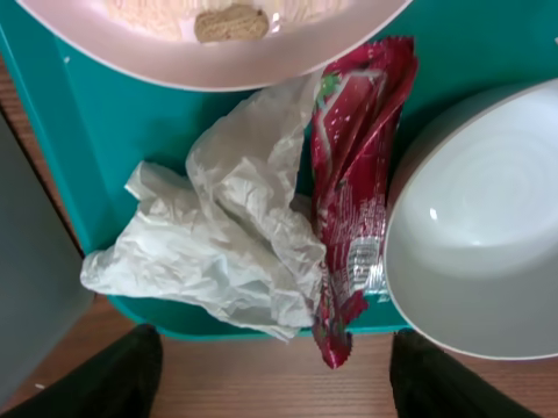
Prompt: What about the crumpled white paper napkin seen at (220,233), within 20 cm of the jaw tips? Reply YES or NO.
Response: YES.

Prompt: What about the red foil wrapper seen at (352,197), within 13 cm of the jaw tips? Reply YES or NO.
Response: YES.

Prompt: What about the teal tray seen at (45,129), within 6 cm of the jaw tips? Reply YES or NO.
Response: NO.

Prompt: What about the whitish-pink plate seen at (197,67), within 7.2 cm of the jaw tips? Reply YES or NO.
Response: NO.

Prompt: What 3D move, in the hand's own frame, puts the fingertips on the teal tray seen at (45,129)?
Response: Left 10.1 cm, up 3.2 cm, forward 9.2 cm.

